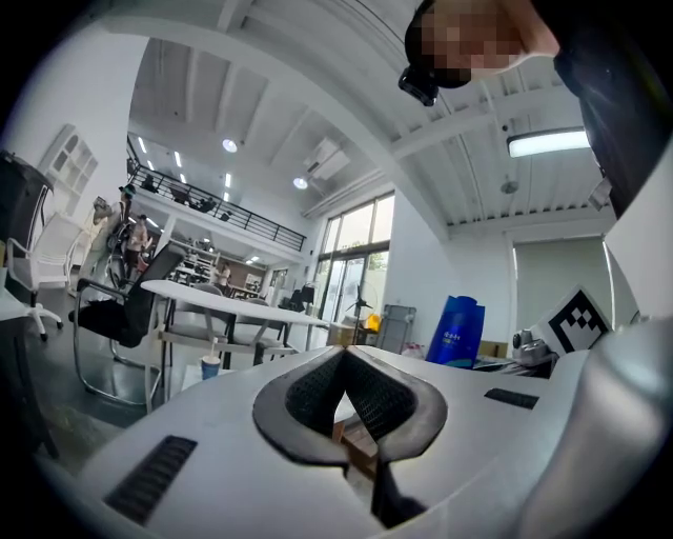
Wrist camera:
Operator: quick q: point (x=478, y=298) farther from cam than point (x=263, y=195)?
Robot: no
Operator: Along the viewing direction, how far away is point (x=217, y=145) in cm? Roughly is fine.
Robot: 427 cm
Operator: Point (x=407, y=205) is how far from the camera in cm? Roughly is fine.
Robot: 345 cm
